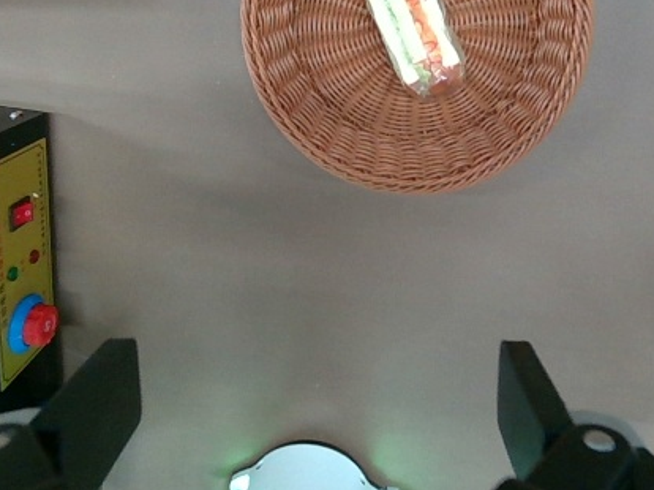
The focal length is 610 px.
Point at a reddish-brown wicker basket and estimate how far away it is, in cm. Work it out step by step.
Position in the image: (522, 82)
Endpoints: (240, 15), (591, 15)
Span in the image = 591 - 240 = 351 px
Actual span: about 29.1 cm
Distance = focal length * actual span / span in the image = 610 * 29.1 / 351 = 50.6 cm
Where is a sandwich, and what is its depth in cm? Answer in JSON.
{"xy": [408, 8], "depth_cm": 45.2}
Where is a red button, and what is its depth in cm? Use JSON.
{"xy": [22, 214], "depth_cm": 58.5}
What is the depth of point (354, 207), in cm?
62.7
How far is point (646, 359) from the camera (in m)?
0.660
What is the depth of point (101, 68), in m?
0.598
